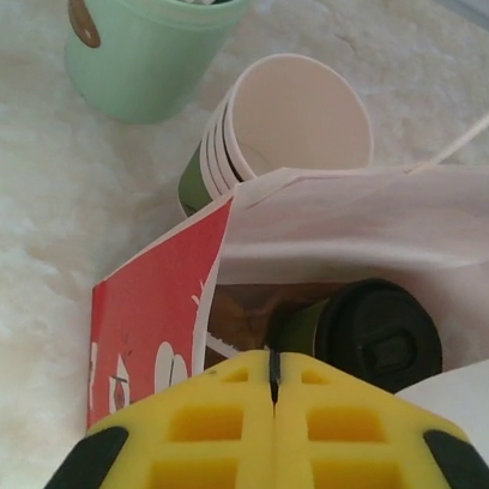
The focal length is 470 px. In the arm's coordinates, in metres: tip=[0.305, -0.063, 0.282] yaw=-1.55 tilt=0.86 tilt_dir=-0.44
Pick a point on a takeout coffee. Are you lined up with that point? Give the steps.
Takeout coffee: at (375, 333)
Spot straight below the gripper: (94, 353)
Gap right in the image: about 0.137 m
Gap up in the image: about 0.014 m
Image right, in the arm's axes = (cos(yaw), sin(yaw)) = (cos(-1.55), sin(-1.55)) = (0.021, -1.000)
Image up, in the arm's axes = (-sin(yaw), cos(yaw)) = (1.000, 0.021)
Move = gap right * image right + gap up * image up = 0.137 * (0.021, -1.000) + 0.014 * (1.000, 0.021) = (0.017, -0.137) m
Target = tip + move = (0.305, -0.063) + (0.017, -0.137) = (0.322, -0.200) m
Distance to move = sqrt(0.017^2 + (-0.137)^2) = 0.138 m
Lined up (within 0.02 m)? 0.138 >= 0.02, so no
